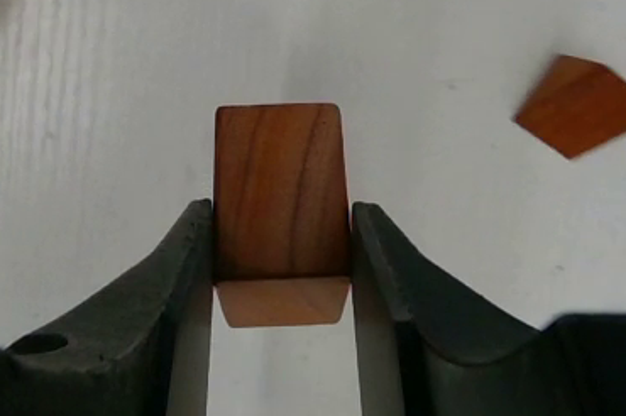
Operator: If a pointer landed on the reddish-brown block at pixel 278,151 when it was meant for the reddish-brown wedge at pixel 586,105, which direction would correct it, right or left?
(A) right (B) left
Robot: A
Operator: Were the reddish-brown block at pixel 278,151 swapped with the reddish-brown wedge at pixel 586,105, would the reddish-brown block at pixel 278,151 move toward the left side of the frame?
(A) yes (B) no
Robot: B
